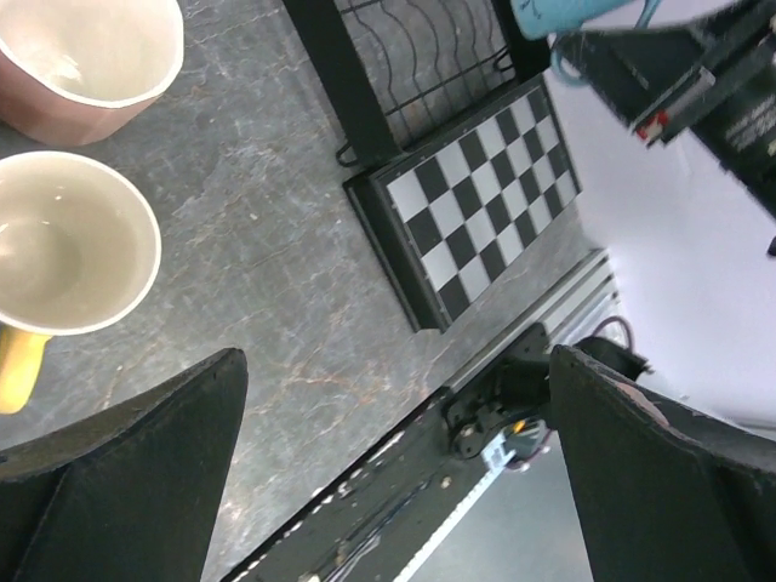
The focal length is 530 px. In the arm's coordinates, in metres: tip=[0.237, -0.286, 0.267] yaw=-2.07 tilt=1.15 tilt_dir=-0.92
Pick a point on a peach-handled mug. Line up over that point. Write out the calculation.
Peach-handled mug: pixel (78, 60)
Where the gripper would land: (133, 352)
Error right in the picture ~ -0.045 m
Error up in the picture ~ 0.174 m
Picture right, in the arm's axes = (cos(yaw), sin(yaw)) = (cos(-2.07), sin(-2.07)) = (-0.479, -0.878)
Picture up, in the arm's axes = (-sin(yaw), cos(yaw)) = (0.878, -0.479)
Move = error right * picture right + error up * picture up = -0.045 * (-0.479, -0.878) + 0.174 * (0.878, -0.479) = (0.174, -0.044) m
New position = tip + move = (0.237, -0.286) + (0.174, -0.044) = (0.411, -0.330) m
Length of the move = sqrt(0.174**2 + (-0.044)**2) = 0.179 m
Already lined up (within 0.02 m)? 0.179 >= 0.02, so no
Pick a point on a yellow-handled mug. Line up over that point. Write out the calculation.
Yellow-handled mug: pixel (52, 239)
Where the gripper would land: (133, 352)
Error right in the picture ~ -0.049 m
Error up in the picture ~ 0.068 m
Picture right, in the arm's axes = (cos(yaw), sin(yaw)) = (cos(-2.07), sin(-2.07)) = (-0.479, -0.878)
Picture up, in the arm's axes = (-sin(yaw), cos(yaw)) = (0.878, -0.479)
Move = error right * picture right + error up * picture up = -0.049 * (-0.479, -0.878) + 0.068 * (0.878, -0.479) = (0.083, 0.010) m
New position = tip + move = (0.237, -0.286) + (0.083, 0.010) = (0.320, -0.276) m
Length of the move = sqrt(0.083**2 + 0.010**2) = 0.084 m
Already lined up (within 0.02 m)? 0.084 >= 0.02, so no
